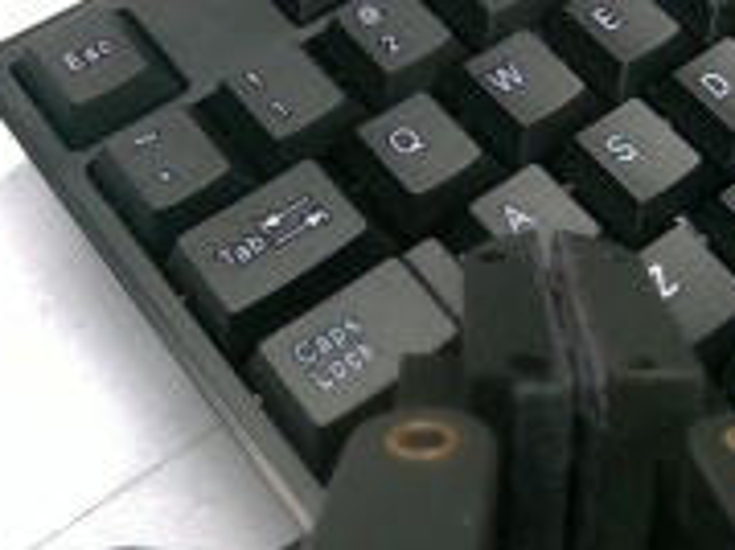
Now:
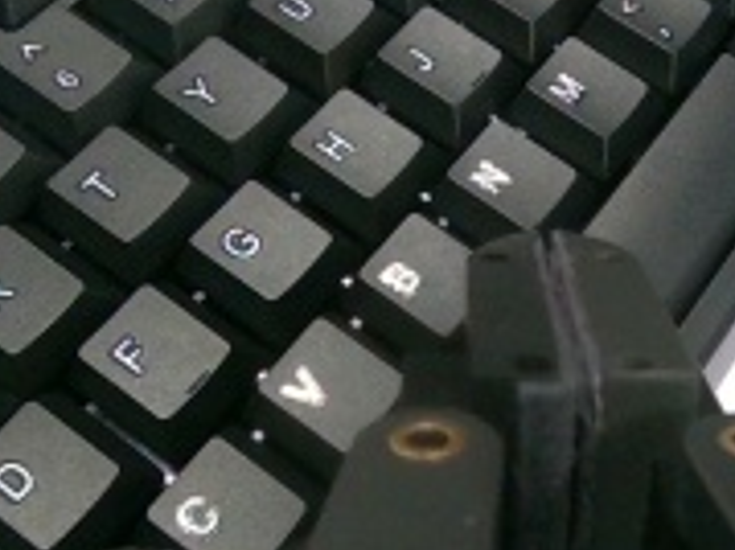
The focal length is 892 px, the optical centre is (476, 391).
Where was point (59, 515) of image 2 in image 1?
out of view
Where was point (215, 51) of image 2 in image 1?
out of view
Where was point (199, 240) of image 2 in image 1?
out of view
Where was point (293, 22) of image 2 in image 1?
out of view
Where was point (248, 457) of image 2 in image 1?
out of view
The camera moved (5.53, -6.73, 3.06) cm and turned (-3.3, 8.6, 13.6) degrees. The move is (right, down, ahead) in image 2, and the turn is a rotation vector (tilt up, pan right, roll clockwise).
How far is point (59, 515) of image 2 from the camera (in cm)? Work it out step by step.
In image 1: out of view, so can't triangulate
Depth: about 9.8 cm
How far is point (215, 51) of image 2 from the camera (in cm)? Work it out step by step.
In image 1: out of view, so can't triangulate
Depth: about 12.2 cm
